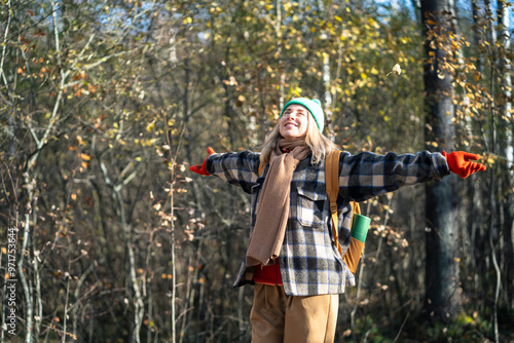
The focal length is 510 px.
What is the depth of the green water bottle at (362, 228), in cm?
283.8
